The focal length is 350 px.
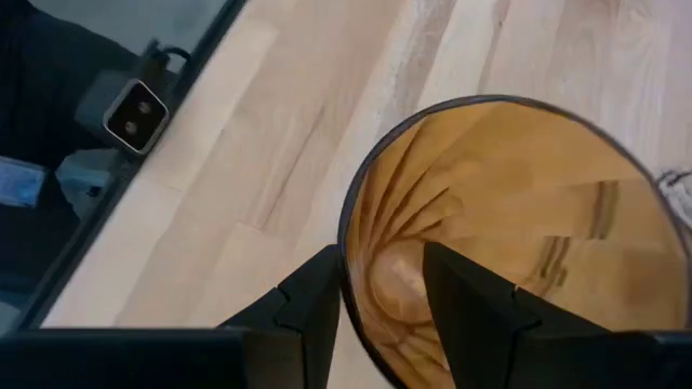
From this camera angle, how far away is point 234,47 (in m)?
0.311

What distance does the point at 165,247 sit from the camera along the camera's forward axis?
251 millimetres

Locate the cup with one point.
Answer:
[508, 216]

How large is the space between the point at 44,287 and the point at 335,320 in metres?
0.262

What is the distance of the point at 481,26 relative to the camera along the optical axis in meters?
0.314

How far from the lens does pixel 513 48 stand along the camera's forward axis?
0.305m

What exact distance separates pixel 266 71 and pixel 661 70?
1.099 feet

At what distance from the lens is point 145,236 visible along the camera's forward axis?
25.5cm

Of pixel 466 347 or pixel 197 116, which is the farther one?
pixel 197 116

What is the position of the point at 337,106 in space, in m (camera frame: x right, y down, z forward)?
(-0.008, -0.076, 0.288)

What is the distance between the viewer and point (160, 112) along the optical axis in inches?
10.61

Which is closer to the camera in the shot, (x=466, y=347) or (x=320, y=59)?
(x=466, y=347)

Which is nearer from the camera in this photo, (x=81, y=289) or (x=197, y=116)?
(x=81, y=289)

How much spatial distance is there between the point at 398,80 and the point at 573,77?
14.8 cm

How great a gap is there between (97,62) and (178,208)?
48.7 cm

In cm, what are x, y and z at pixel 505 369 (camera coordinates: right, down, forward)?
(2.8, 3.0, 6.1)

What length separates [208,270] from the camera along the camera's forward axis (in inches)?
9.67

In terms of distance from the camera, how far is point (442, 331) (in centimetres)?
9.0
